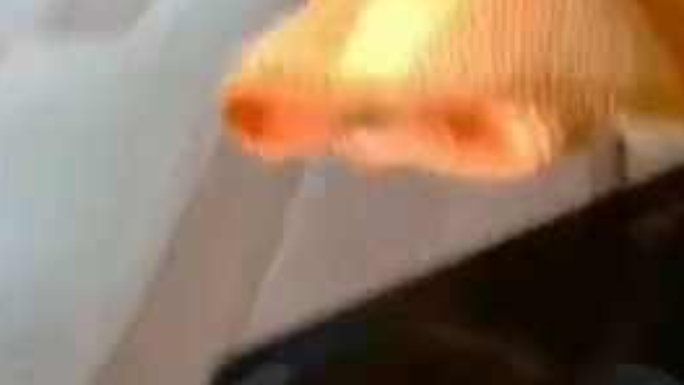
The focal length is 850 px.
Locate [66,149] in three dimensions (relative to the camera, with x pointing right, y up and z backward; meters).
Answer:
(-0.090, 0.013, -0.280)

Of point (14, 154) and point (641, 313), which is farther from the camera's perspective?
point (14, 154)

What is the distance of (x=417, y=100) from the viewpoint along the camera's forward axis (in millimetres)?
140

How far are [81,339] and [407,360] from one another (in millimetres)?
87

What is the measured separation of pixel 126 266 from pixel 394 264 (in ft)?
0.244

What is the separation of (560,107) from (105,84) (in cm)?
21.2

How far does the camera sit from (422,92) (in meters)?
0.137

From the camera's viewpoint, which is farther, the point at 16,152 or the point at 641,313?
the point at 16,152

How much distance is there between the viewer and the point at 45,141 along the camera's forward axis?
28.5 cm

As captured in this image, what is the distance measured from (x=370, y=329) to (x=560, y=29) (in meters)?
0.087

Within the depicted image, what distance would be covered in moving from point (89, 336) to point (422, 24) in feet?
0.414

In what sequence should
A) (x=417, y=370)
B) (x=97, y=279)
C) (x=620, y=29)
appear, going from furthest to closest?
(x=97, y=279) → (x=417, y=370) → (x=620, y=29)

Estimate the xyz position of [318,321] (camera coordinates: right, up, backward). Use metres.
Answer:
(-0.005, -0.030, -0.195)

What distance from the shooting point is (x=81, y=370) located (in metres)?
0.207

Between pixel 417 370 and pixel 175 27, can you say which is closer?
pixel 417 370

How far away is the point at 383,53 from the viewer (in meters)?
0.142

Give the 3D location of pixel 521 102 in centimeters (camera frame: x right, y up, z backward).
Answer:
(2.8, 1.4, -13.3)

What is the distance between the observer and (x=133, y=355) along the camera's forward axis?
20.8 cm

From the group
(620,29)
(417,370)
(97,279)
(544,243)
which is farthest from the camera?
(97,279)

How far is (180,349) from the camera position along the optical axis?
8.15 inches

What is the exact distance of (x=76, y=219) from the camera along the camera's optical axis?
0.826ft

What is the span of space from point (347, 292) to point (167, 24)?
166 mm

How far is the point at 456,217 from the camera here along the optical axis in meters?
0.228
